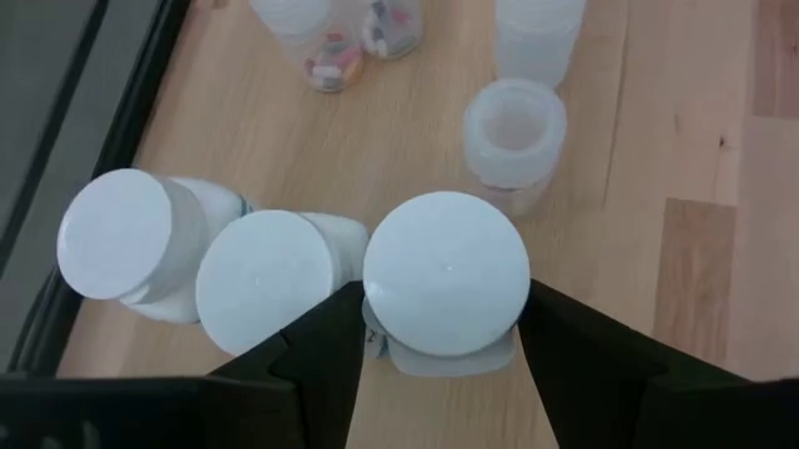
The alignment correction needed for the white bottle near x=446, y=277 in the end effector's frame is 0.000 metres to the right and 0.011 metres up.
